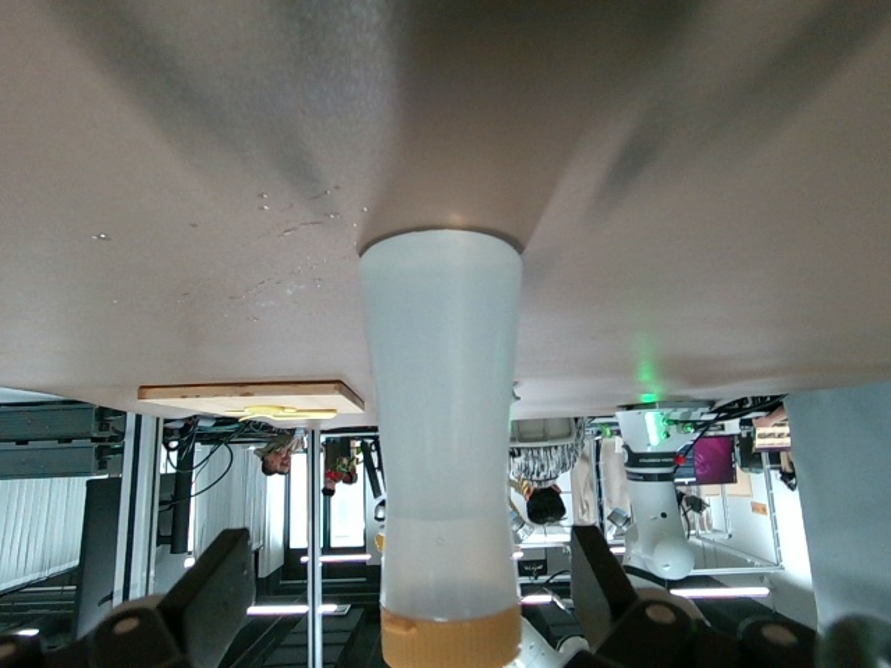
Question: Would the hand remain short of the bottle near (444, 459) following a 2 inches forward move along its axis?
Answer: No

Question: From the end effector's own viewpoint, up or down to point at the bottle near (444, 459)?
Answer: Up.

